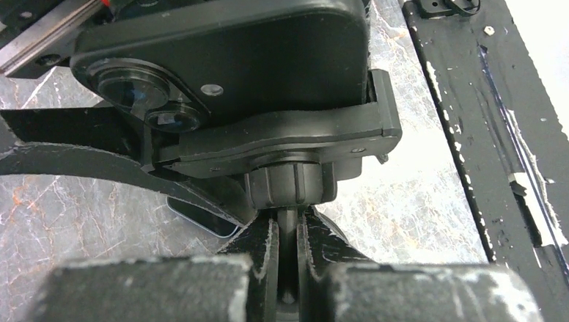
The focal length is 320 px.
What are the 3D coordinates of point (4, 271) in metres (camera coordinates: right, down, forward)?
(-0.237, 0.094, 0.277)

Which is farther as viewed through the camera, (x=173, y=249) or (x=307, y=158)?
(x=173, y=249)

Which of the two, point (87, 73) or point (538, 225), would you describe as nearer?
point (87, 73)

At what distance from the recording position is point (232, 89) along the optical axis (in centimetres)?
8.5

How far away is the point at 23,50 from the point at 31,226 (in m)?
0.273

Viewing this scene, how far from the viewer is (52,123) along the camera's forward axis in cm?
9.2

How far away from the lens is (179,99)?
0.087 metres

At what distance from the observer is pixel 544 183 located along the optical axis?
0.945 feet

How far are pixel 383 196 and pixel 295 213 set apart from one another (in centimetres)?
20.2

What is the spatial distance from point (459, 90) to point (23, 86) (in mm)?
439

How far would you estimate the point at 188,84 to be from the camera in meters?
0.082

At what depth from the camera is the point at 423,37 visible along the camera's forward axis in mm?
335

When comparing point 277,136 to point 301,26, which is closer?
point 301,26

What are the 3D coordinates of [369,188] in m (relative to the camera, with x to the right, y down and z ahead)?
(0.080, 0.025, 0.293)

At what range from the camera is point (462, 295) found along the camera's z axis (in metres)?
0.032

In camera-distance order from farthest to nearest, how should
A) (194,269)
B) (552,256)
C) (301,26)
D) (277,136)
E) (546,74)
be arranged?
(546,74) → (552,256) → (277,136) → (301,26) → (194,269)

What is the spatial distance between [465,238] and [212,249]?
22.8cm

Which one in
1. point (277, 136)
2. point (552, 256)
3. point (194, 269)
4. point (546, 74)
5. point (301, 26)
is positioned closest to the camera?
point (194, 269)

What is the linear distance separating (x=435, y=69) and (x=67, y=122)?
330mm

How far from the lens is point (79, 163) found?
0.105m

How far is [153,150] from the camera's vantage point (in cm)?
11.1

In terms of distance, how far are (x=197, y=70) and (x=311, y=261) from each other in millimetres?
52

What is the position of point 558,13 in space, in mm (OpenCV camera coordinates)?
(307, -165, 339)
